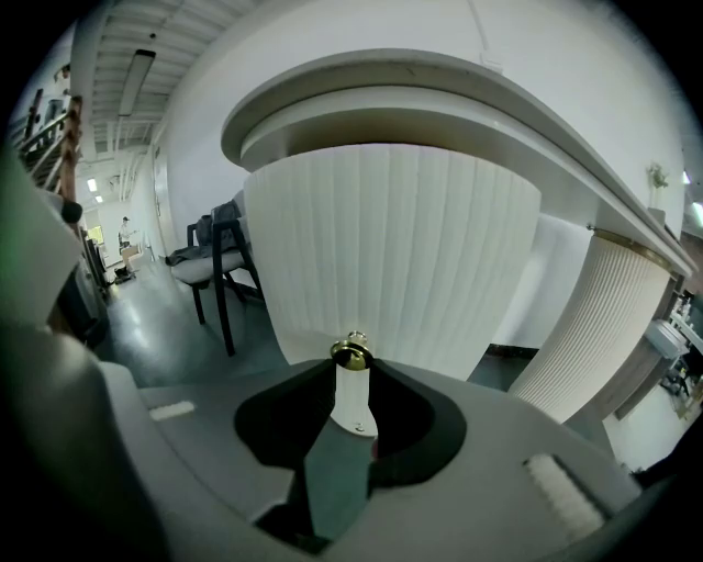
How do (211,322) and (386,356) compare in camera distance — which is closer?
(386,356)

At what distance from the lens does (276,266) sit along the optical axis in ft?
0.369

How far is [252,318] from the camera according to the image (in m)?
0.918

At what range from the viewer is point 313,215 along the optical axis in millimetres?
91

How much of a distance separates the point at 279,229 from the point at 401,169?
0.083 meters

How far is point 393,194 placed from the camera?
76 mm

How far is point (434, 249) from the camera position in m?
0.083

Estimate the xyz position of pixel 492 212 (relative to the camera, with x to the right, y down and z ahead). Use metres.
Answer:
(0.076, -0.037, 0.072)

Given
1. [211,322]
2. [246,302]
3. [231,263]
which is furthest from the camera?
[246,302]

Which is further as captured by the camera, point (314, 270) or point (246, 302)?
point (246, 302)

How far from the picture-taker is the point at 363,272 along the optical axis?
0.311 feet

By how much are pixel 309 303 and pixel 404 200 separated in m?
0.088

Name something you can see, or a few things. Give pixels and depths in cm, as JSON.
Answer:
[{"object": "small gold knob", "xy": [349, 352], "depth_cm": 10.3}]

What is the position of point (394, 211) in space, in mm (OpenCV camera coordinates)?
(20, -34, 79)

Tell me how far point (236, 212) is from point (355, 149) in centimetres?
107.4

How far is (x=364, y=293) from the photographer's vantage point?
9.8cm

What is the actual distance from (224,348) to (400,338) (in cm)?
99.0

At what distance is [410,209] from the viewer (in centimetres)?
7.7
